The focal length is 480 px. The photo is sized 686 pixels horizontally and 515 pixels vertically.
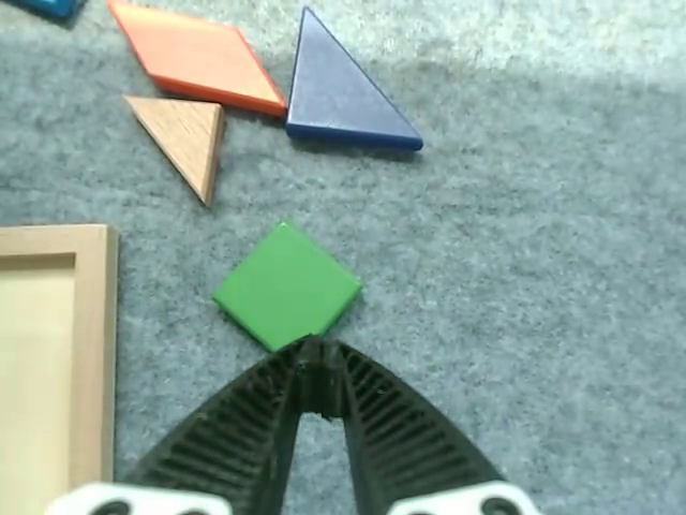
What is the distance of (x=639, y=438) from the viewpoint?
16.3 cm

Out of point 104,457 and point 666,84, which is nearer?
point 104,457

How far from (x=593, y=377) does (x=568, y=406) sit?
0.013 meters

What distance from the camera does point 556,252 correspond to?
0.565 ft

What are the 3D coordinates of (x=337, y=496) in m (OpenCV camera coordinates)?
(-0.006, 0.077, 0.156)

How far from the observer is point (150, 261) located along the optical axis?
16.7 cm

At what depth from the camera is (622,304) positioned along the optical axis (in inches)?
6.69

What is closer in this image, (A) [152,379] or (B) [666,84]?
(A) [152,379]

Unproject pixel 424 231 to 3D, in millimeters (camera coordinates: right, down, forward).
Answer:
(25, -10, 172)

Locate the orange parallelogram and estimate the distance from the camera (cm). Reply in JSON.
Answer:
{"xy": [198, 59], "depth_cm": 17.0}

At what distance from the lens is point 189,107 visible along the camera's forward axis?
6.59 inches

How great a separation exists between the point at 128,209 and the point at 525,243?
141 mm

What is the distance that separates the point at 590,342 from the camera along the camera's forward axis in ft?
0.550

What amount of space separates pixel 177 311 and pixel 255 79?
0.085m

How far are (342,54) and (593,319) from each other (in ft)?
0.419

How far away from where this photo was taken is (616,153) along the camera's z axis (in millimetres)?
179

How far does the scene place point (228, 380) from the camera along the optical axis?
0.162m

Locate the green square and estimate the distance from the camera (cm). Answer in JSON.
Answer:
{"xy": [287, 285], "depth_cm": 15.7}

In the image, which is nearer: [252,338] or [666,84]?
[252,338]
